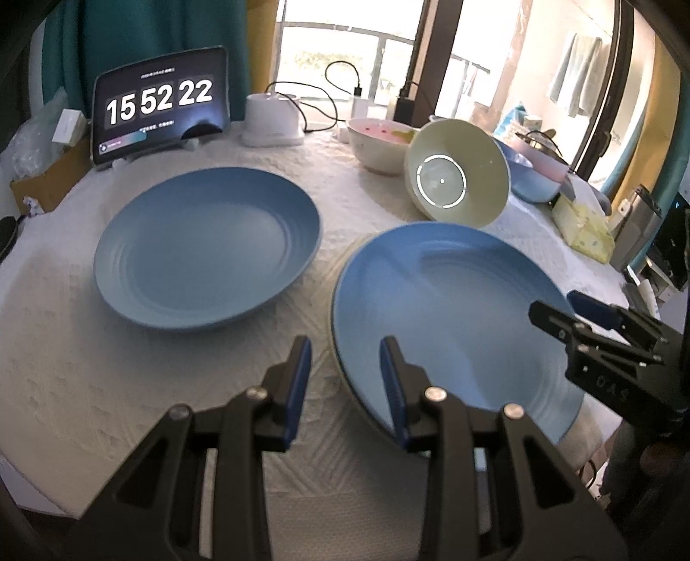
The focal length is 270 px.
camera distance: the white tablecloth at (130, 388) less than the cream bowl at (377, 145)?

Yes.

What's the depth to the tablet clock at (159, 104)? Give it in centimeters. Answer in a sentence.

The camera is separated from the tablet clock at (159, 104) by 27.1 cm.

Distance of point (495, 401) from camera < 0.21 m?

Yes.

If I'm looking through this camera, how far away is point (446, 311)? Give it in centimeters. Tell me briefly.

The depth of point (446, 311) is 16.6 cm.

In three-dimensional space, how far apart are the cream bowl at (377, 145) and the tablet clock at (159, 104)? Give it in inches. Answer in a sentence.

Measured in 3D, the distance from the cream bowl at (377, 145) to the tablet clock at (159, 104) is 13.7 in.

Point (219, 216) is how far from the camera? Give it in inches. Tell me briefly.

The depth of point (219, 216) is 8.7 in.

